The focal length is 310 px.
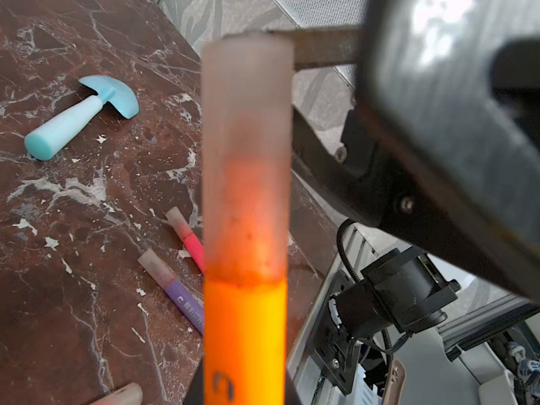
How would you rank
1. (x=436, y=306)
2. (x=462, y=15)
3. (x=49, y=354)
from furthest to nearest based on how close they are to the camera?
1. (x=436, y=306)
2. (x=49, y=354)
3. (x=462, y=15)

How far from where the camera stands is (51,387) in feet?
0.628

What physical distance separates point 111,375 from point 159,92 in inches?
15.82

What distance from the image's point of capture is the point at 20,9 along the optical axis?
36.8 cm

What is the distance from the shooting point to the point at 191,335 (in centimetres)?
28.6

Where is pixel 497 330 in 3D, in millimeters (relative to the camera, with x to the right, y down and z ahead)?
(437, 232, 659)

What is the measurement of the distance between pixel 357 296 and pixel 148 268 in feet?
0.904

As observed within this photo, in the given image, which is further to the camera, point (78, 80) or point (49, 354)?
point (78, 80)

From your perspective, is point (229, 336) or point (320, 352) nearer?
point (229, 336)

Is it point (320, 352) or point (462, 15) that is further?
point (320, 352)

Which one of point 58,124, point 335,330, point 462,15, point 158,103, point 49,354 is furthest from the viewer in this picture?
point 158,103

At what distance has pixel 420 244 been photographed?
0.354 ft

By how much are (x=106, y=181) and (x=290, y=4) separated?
0.504 meters

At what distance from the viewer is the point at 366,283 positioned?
42.2 centimetres

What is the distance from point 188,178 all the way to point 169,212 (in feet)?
0.271

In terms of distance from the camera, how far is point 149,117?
1.421ft

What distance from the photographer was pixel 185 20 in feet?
2.557

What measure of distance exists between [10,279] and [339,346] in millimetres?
359

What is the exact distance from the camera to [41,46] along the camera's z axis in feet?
1.180

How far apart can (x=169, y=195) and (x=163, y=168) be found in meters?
0.041

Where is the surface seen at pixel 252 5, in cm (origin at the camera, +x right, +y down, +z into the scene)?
(-4.4, -42.6, 71.4)

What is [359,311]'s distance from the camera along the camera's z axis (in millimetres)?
429

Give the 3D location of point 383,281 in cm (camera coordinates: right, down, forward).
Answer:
(13.4, 8.8, 39.2)
